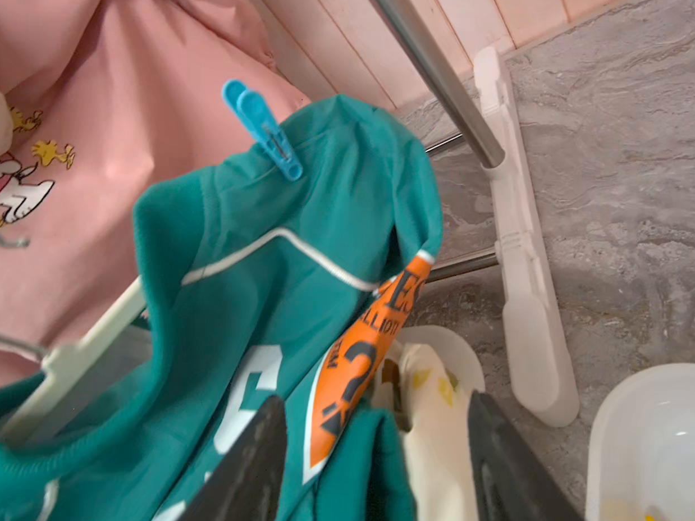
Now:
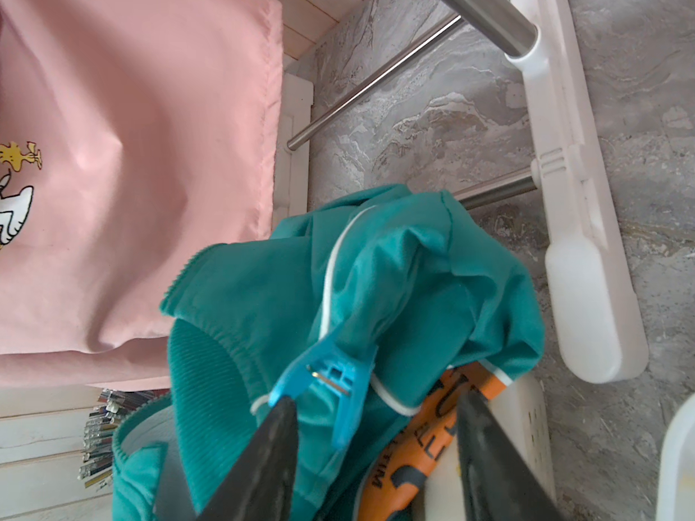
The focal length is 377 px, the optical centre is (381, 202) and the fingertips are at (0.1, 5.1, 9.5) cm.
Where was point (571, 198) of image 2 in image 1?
[524, 268]
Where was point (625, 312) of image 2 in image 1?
[562, 356]
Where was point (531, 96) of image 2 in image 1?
[497, 196]
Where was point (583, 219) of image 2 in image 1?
[532, 283]
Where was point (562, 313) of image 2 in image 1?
[513, 353]
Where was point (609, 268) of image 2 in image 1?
[550, 320]
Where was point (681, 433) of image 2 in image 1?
[600, 435]
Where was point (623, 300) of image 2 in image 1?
[560, 346]
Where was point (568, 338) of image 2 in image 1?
[518, 374]
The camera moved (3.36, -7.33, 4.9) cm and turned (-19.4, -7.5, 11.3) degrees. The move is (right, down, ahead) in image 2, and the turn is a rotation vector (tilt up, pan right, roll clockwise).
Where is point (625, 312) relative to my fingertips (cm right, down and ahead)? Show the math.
In image 1: (562, 356)
Lens distortion: small
Without the rotation = (562, 356) rotated by (19.4, 7.5, -11.3) degrees = (629, 185)
Parallax in y = 185 - 312 = -127 px
Pixels from centre = 185 - 202 = -17 px
Depth = (focal length × move down - pixels from centre × move ahead) / parallax = (377 × (-7.33) - (-17) × 4.9) / (-127) = (-2763.41 - (-83.3)) / (-127) = -2680.11 / (-127) = 21.1 cm
Right of the camera ≈ 13.8 cm
Down from the camera ≈ 5.8 cm
Offset = (right, down, depth) - fingertips = (13.8, 5.8, 21.1) - (0.1, 5.1, 9.5) = (13.7, 0.7, 11.6) cm
Would the fingertips close on that exact spot? no
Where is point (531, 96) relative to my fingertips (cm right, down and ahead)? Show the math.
In image 1: (497, 196)
Lens distortion: small, but non-square pixels can throw off triangulation
Estimated depth ≈ 25.2 cm
Right of the camera ≈ 10.1 cm
Down from the camera ≈ -6.6 cm
Offset = (right, down, depth) - fingertips = (10.1, -6.6, 25.2) - (0.1, 5.1, 9.5) = (10.0, -11.7, 15.7) cm
Would the fingertips close on that exact spot? no
